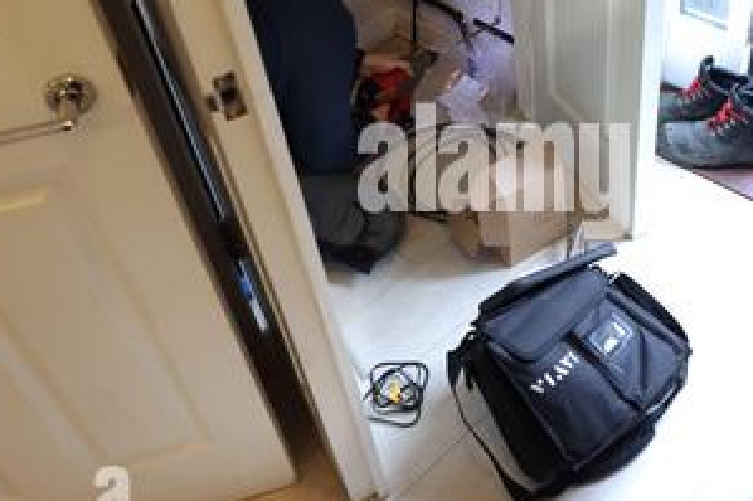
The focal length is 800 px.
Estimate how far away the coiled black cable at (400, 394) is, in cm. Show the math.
Edge pixels: (400, 360), (400, 428)
True size: about 14.3 cm
Size in the image = 428 - 360 = 68 px
Depth = focal length * true size / size in the image = 800 * 14.3 / 68 = 168.2 cm
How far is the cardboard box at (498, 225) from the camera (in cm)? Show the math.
Edge pixels: (451, 238), (554, 168)
True size: about 30.2 cm
Size in the image = sqrt((554 - 451)^2 + (238 - 168)^2) = 125 px
Depth = focal length * true size / size in the image = 800 * 30.2 / 125 = 193.3 cm
